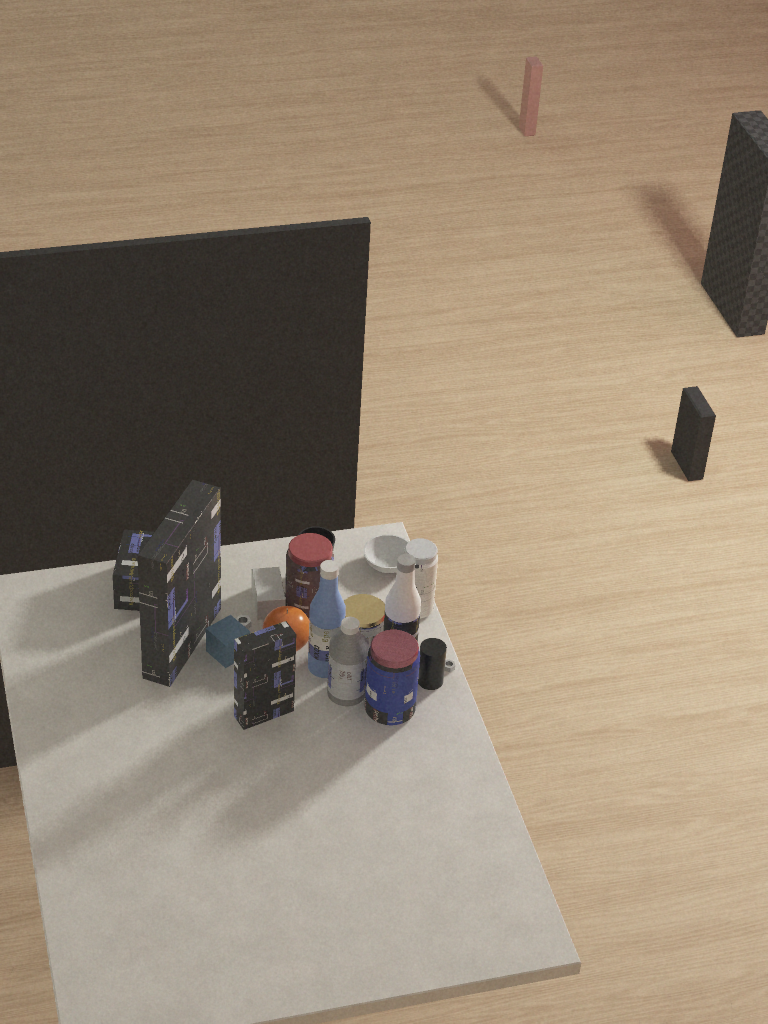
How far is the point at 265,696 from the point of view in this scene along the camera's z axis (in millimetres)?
3243

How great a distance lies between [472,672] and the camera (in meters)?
4.662

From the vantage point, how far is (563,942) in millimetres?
2970

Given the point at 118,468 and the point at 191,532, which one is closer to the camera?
the point at 191,532

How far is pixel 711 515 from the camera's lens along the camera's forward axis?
5.148 metres

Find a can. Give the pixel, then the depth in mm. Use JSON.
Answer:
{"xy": [366, 613], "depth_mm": 3445}

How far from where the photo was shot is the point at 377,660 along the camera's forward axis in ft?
10.522

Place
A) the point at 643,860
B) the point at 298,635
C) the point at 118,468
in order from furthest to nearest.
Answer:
the point at 643,860 > the point at 118,468 > the point at 298,635

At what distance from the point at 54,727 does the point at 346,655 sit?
1.627 ft

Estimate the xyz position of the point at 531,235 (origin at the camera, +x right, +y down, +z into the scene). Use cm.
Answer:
(45.9, -86.1, 613.9)

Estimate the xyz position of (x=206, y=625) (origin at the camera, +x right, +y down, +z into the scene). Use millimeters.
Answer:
(-309, 198, 3431)

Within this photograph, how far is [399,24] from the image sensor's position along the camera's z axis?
23.561 ft

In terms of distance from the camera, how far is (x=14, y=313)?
3607mm

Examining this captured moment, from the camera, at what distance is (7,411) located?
3744 mm

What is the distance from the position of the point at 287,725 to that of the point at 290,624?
18.3cm

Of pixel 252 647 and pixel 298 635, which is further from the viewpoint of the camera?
pixel 298 635

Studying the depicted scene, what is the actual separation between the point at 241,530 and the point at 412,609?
34.14 inches

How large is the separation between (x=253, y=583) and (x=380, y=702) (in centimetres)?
37.7
